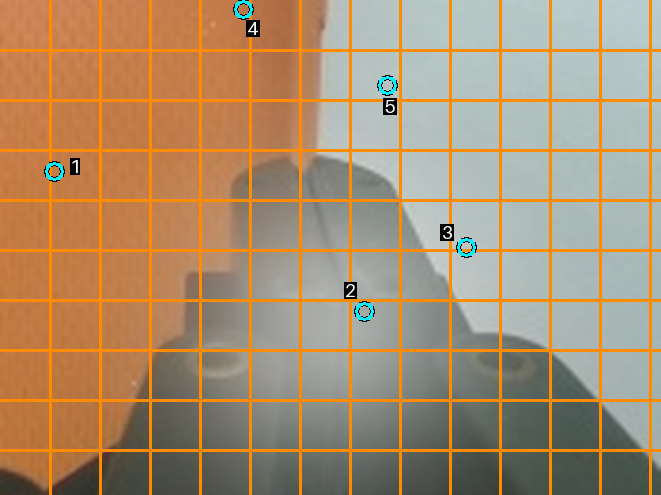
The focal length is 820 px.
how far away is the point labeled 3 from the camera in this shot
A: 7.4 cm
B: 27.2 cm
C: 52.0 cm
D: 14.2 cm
B
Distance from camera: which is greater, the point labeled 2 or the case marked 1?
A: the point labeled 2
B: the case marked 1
B
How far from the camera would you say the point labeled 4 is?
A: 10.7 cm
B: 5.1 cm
A
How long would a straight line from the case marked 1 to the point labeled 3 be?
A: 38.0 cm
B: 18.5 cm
B
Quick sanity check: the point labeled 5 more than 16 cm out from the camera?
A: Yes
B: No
A
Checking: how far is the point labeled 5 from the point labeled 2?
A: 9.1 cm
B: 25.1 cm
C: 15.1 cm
B
